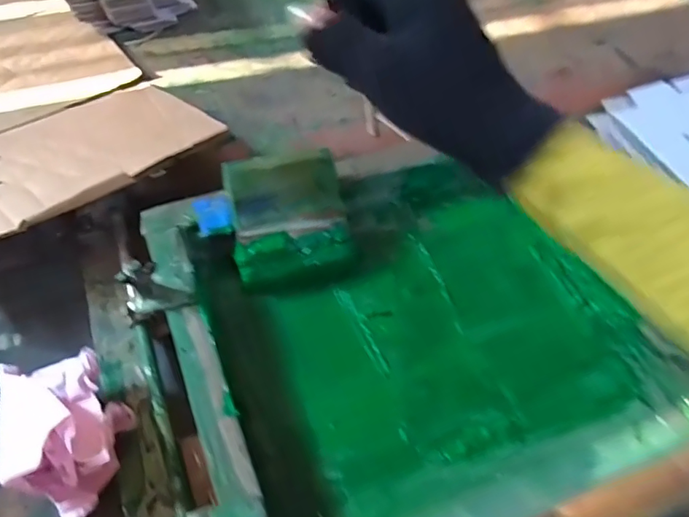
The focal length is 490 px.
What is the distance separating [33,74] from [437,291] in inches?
20.98

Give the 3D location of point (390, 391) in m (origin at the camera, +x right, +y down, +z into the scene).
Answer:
(0.034, 0.107, 0.407)

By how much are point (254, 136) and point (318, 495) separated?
1.256 ft

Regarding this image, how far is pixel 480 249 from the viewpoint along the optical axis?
492mm

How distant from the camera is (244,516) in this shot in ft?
0.995

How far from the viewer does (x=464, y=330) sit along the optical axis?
449mm

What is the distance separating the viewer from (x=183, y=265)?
1.283ft

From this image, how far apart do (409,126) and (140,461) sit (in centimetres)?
30.4

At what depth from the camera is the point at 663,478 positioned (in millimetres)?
367

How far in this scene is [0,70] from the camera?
543 millimetres

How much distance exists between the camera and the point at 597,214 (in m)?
0.275

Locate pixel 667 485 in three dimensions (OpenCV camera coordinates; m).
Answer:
(0.212, 0.152, 0.366)

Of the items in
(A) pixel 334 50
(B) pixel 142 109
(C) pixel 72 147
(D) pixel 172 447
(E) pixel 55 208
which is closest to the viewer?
(A) pixel 334 50

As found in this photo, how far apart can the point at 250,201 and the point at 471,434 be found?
10.14 inches

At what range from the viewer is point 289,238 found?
0.430 metres

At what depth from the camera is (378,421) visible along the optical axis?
15.38 inches

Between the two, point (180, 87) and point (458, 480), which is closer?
point (458, 480)

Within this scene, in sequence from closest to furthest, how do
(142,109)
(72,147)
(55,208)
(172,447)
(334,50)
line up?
(334,50) → (172,447) → (55,208) → (72,147) → (142,109)

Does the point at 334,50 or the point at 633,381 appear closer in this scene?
the point at 334,50

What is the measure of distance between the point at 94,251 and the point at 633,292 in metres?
0.415

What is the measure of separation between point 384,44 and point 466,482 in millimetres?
307

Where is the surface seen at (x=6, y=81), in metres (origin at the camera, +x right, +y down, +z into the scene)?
(-0.406, -0.213, 0.535)

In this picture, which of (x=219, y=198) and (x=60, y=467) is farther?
(x=219, y=198)
